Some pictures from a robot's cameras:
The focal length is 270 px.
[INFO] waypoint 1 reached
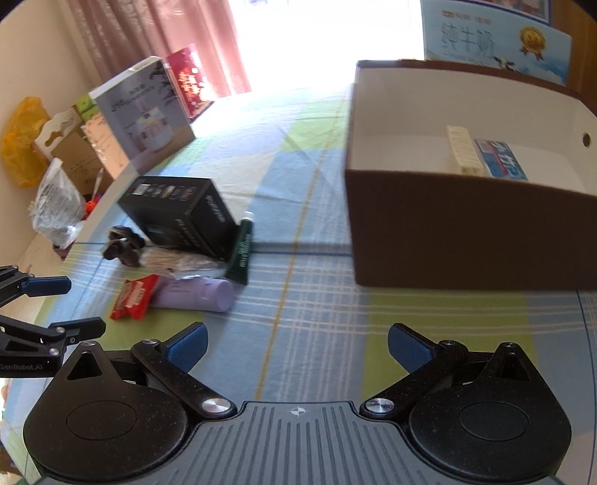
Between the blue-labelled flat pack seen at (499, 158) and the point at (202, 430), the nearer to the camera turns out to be the point at (202, 430).
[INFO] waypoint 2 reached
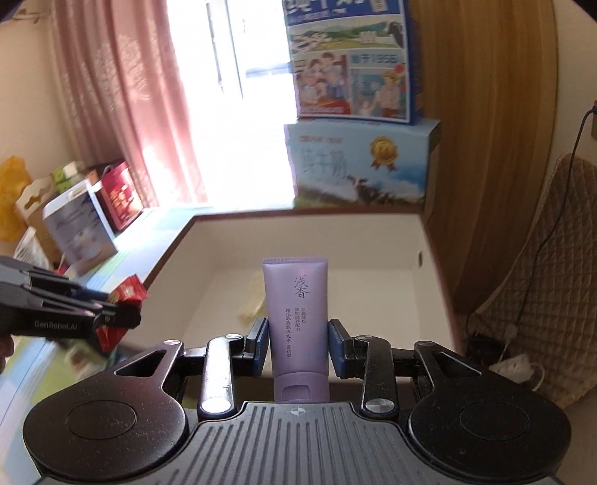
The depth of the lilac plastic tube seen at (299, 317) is 12.5 centimeters.
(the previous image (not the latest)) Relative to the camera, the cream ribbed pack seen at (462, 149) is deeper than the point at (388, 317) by 3.3 centimeters.
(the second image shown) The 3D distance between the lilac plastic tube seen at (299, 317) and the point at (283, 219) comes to 28.5 centimeters.
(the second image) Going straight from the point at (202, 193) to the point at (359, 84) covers 139.3 centimeters.
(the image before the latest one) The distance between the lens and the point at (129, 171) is 47.2 centimeters.
